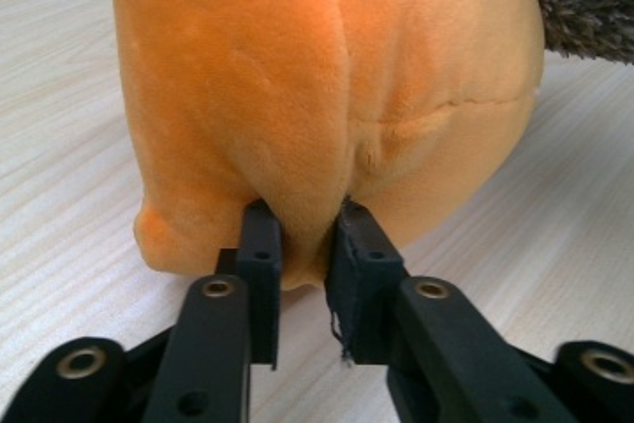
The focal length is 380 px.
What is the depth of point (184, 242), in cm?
10.2
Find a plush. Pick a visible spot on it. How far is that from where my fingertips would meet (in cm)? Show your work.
Where the fingertips would meet: pixel (303, 237), depth ≈ 11.4 cm
Plush: pixel (309, 101), depth ≈ 8.7 cm
Ahead = object depth - fingertip depth = 8.7 - 11.4 = -2.7 cm
Right of the fingertips ≈ -0.1 cm
Down from the fingertips ≈ -3.3 cm
Straight-line distance = √(ahead² + right² + down²) = √((-2.7)² + (-0.1)² + (-3.3)²) = 4.3 cm
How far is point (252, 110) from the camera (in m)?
0.090
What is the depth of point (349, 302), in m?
0.081
